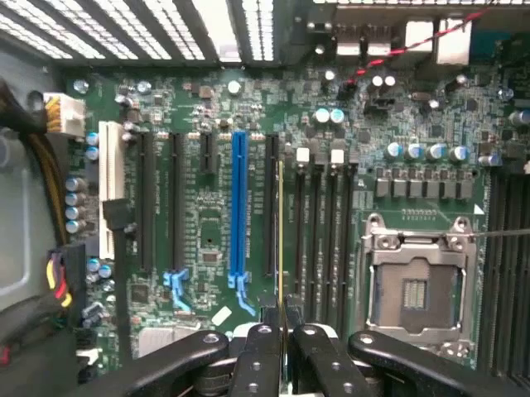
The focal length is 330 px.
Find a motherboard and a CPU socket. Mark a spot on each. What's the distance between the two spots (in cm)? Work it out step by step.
Motherboard: at (373, 163), depth ~ 20.8 cm
CPU socket: at (416, 301), depth ~ 21.1 cm
Difference across the image ~ 9.4 cm
Depth difference = 21.1 - 20.8 = 0.3 cm
Total distance = sqrt(difference across the image**2 + depth difference**2) = sqrt(9.4**2 + 0.3**2) = 9.4 cm
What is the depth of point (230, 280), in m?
0.205
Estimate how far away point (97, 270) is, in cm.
21.2
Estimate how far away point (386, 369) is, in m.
0.094
